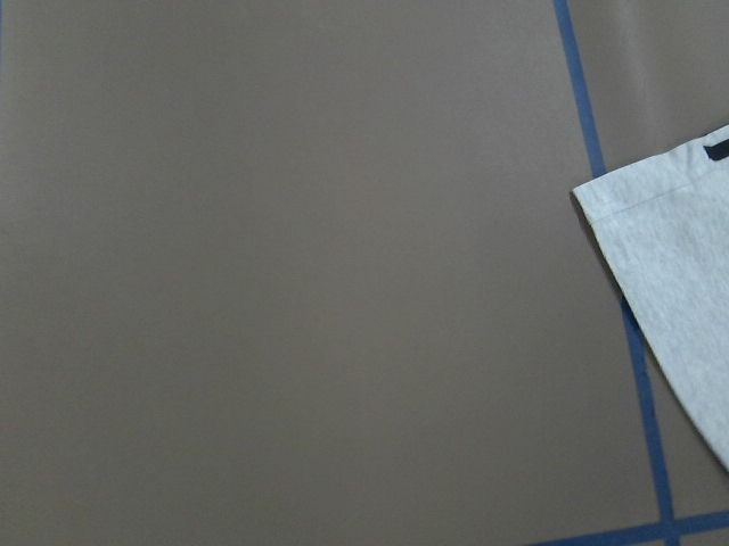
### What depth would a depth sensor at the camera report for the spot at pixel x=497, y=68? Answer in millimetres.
In this image, the depth of the spot at pixel x=497, y=68 is roughly 380 millimetres.

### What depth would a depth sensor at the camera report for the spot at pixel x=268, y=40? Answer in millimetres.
In this image, the depth of the spot at pixel x=268, y=40 is roughly 370 millimetres.

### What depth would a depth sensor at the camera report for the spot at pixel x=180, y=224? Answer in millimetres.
In this image, the depth of the spot at pixel x=180, y=224 is roughly 339 millimetres.

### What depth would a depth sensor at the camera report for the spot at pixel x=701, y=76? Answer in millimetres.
In this image, the depth of the spot at pixel x=701, y=76 is roughly 392 millimetres.

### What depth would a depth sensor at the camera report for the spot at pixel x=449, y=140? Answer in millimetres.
In this image, the depth of the spot at pixel x=449, y=140 is roughly 366 millimetres.

